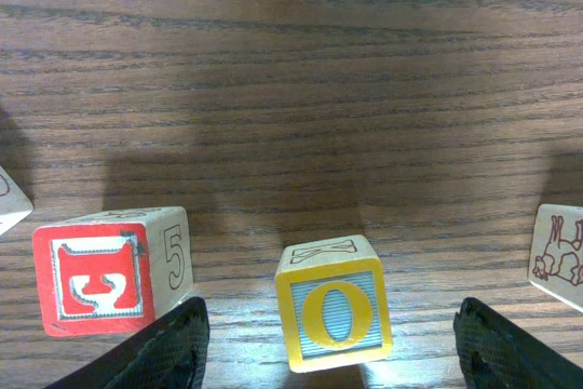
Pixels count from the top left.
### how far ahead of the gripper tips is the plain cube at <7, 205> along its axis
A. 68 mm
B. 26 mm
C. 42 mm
B

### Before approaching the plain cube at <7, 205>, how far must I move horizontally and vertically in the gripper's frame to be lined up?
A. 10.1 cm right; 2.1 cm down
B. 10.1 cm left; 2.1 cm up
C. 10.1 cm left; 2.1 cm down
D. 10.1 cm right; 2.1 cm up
B

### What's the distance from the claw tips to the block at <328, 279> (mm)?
11 mm

